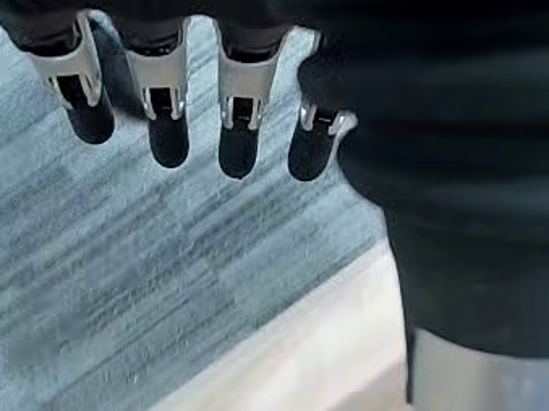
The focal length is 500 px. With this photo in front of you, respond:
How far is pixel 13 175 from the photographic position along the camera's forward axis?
20.74 inches

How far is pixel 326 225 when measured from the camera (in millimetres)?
576

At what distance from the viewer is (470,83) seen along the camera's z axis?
5.0cm

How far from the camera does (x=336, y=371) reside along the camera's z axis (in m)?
0.485

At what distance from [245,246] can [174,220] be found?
3.30 inches

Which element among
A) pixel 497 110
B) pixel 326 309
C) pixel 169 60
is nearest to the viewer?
pixel 497 110

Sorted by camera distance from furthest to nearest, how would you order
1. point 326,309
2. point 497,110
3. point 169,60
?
point 326,309
point 169,60
point 497,110

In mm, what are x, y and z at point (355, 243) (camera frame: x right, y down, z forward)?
(88, 44, 578)

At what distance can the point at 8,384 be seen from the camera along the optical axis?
0.493m

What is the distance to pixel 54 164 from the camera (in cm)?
53.6

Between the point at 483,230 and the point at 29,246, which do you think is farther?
the point at 29,246

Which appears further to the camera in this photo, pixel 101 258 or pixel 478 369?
pixel 101 258

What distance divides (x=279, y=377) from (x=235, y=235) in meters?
0.165

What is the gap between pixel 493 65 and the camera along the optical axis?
4.9 cm

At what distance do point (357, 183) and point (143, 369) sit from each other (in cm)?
51.3

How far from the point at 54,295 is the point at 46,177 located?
12.9 centimetres

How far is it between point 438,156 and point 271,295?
1.670ft

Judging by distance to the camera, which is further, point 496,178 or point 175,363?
point 175,363

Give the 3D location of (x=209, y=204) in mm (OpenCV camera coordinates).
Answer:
(-72, -1, 559)

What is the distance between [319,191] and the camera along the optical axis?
1.901 ft

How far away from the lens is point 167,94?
164 millimetres

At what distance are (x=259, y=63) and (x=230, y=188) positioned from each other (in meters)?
0.418

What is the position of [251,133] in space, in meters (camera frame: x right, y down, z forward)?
(-0.009, -0.025, 0.184)
